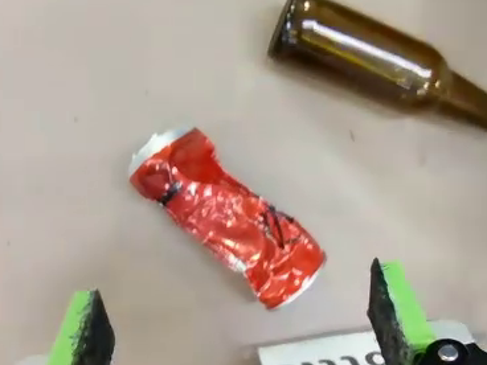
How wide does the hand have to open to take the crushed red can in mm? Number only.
41
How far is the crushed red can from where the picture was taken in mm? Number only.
274
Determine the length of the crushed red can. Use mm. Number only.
124
